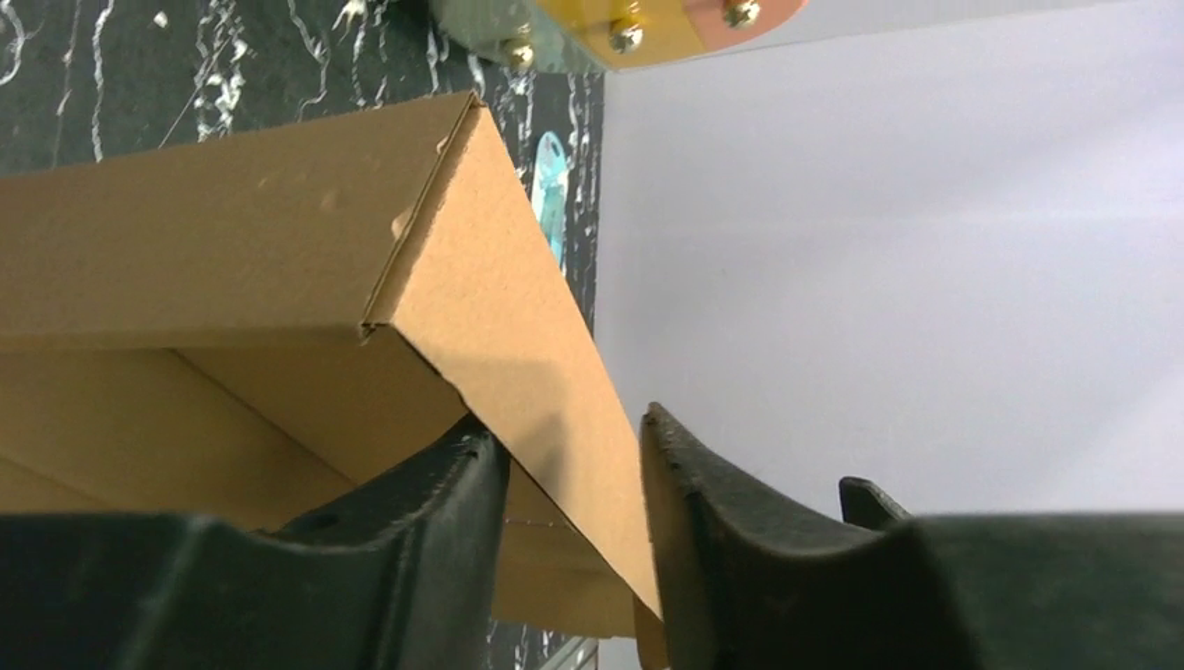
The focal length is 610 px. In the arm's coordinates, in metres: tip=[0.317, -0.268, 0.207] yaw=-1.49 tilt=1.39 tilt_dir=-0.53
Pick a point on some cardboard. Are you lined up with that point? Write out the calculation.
Cardboard: at (285, 292)
Where the gripper would land if lowered vertically: (539, 411)
Offset right in the picture ≈ -0.055 m
Offset up in the picture ≈ 0.025 m
Picture right, in the arm's axes = (cos(yaw), sin(yaw)) = (cos(-1.49), sin(-1.49)) = (0.081, -0.997)
Picture up, in the arm's axes = (-sin(yaw), cos(yaw)) = (0.997, 0.081)
Move = offset right · picture right + offset up · picture up = -0.055 · (0.081, -0.997) + 0.025 · (0.997, 0.081) = (0.020, 0.057) m
New position = tip + move = (0.317, -0.268) + (0.020, 0.057) = (0.337, -0.211) m
Length of the move = √(0.020² + 0.057²) = 0.060 m
Lined up (within 0.02 m)? 0.060 ≥ 0.02, so no
